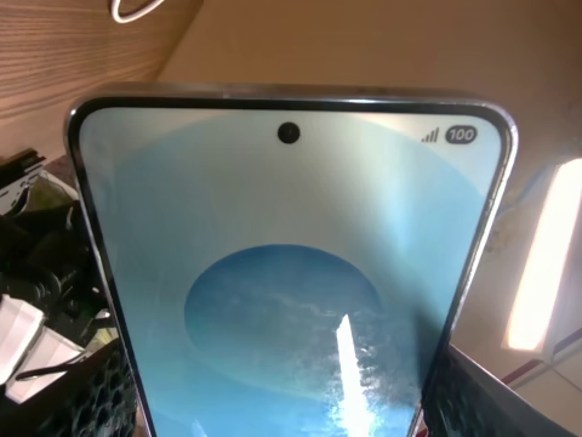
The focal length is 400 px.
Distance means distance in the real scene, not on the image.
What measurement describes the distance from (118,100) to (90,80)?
0.580 metres

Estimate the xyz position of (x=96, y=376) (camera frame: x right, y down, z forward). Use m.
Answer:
(-0.036, 0.029, 0.071)

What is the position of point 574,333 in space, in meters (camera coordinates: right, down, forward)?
(1.423, 0.576, 1.988)

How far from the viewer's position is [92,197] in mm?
65

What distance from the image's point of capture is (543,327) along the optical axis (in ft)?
6.121

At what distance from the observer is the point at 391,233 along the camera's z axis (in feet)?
0.225

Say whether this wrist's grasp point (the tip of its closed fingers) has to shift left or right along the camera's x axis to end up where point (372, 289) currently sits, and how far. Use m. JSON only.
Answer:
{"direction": "right", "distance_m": 0.019}

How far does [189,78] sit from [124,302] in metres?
0.853

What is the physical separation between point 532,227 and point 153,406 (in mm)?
2486

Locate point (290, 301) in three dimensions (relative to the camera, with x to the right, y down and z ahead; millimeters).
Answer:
(0, 16, 76)

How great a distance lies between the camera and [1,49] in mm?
336

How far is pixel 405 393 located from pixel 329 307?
0.032 metres

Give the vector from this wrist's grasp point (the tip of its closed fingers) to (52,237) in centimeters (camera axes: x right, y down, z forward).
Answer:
(-27.8, -1.2, 36.0)

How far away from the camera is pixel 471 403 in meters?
0.070

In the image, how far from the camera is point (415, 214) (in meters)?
0.067

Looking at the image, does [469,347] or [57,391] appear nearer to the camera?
[57,391]

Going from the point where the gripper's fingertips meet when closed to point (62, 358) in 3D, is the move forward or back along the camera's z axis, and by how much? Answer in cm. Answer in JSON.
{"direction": "forward", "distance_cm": 38.3}

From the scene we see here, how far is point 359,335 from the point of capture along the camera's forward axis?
80mm

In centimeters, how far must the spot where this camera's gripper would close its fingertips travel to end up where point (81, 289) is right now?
41.9

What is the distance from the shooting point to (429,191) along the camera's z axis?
64 millimetres

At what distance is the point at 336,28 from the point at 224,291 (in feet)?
2.667

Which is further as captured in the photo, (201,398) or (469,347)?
(469,347)

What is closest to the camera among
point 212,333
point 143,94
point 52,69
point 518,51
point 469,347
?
point 143,94

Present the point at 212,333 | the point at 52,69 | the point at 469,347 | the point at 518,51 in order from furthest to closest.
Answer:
the point at 469,347
the point at 518,51
the point at 52,69
the point at 212,333

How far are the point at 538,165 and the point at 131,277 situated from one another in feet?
3.279

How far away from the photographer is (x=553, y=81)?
0.798m
